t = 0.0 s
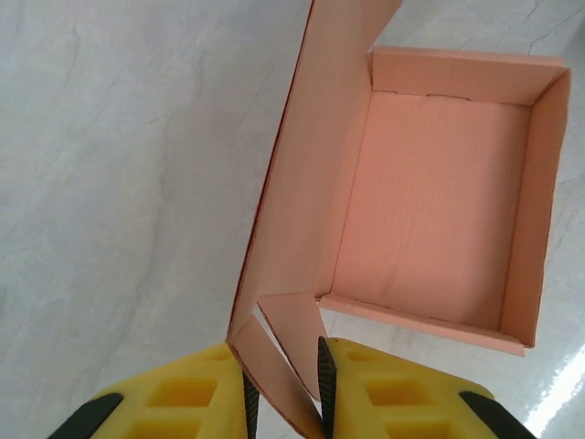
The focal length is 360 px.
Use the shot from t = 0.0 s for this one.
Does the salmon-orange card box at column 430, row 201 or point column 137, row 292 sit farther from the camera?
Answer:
point column 137, row 292
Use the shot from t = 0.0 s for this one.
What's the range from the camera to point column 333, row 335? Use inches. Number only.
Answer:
8.9
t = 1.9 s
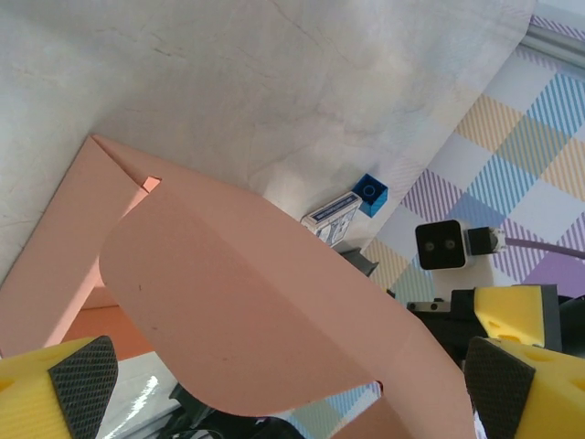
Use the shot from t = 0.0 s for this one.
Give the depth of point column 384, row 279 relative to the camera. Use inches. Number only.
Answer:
8.7
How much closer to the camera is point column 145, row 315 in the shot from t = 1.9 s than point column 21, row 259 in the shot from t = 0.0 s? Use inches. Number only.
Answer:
7.9
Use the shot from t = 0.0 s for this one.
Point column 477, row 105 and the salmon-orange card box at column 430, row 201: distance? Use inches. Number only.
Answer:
2.7
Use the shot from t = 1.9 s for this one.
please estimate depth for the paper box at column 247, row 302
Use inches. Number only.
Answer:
4.0
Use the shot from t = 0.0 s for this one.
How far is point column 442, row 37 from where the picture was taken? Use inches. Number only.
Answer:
9.5
